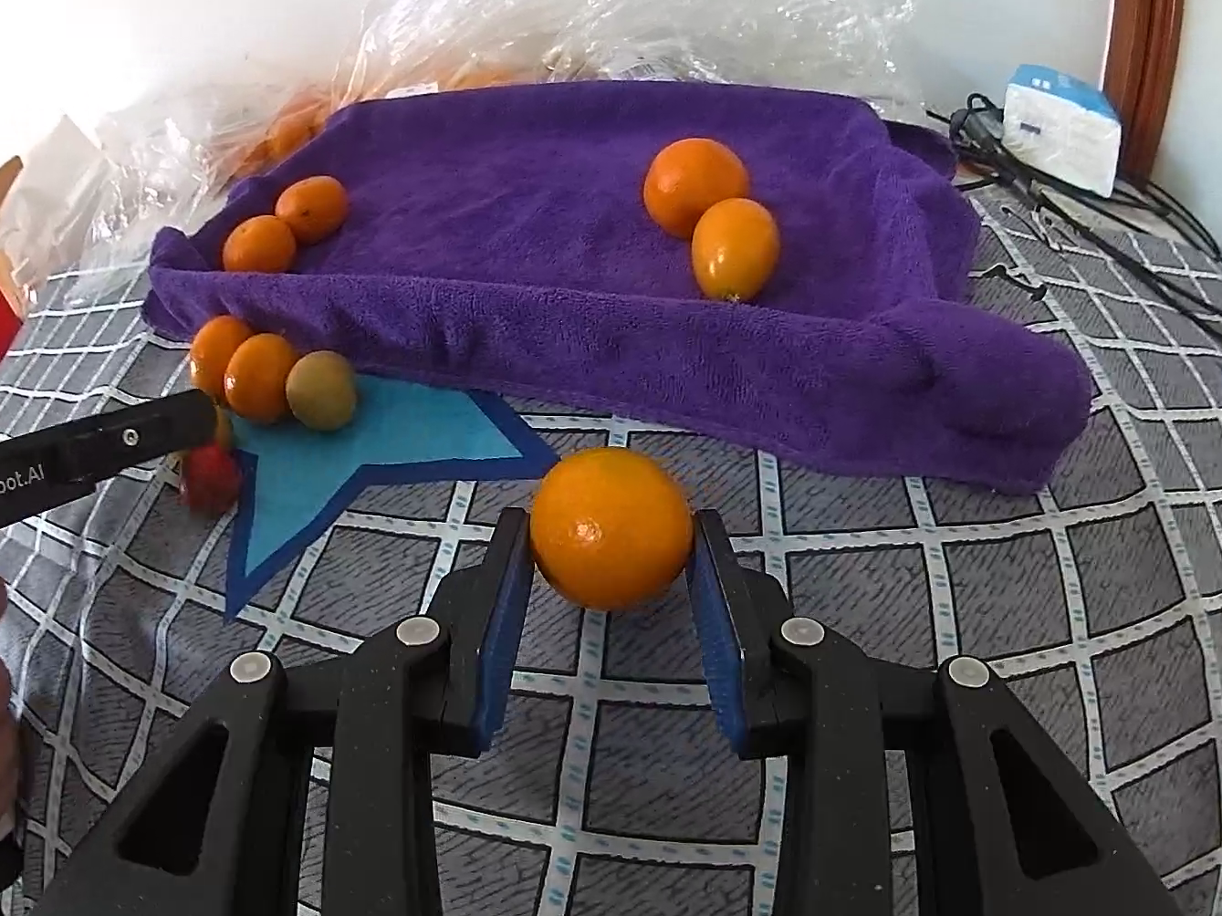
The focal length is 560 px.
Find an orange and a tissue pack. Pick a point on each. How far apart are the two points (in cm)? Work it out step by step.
Orange: at (611, 528), depth ≈ 10.3 cm
Tissue pack: at (1060, 127), depth ≈ 25.1 cm
Difference across the image ≈ 35.3 cm
Depth difference = 25.1 − 10.3 = 14.8 cm
Distance = √(difference across the image² + depth difference²) = √(35.3² + 14.8²) = 38.3 cm
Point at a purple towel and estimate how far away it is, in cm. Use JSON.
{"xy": [554, 273], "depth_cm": 21.9}
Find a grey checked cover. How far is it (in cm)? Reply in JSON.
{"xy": [919, 629], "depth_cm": 11.1}
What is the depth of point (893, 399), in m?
0.132
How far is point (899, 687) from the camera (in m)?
0.066
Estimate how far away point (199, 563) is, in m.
0.138
